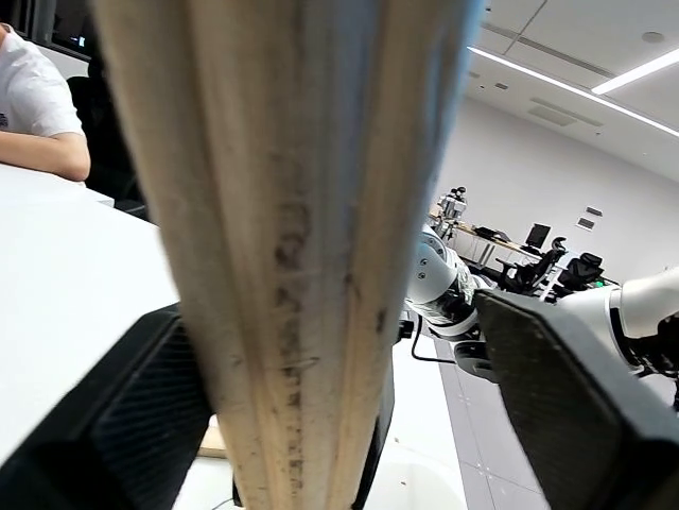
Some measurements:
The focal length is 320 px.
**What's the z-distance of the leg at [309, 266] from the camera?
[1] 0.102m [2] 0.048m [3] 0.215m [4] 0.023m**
[2]

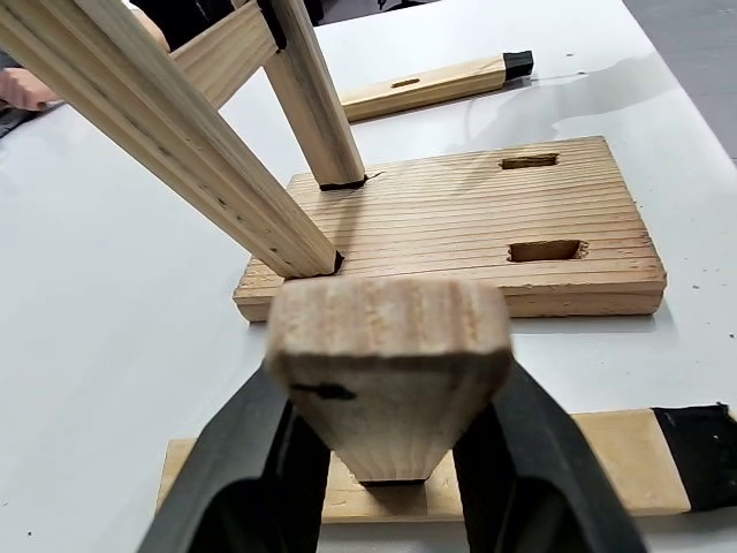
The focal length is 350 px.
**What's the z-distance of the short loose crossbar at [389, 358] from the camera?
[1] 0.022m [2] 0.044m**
[2]

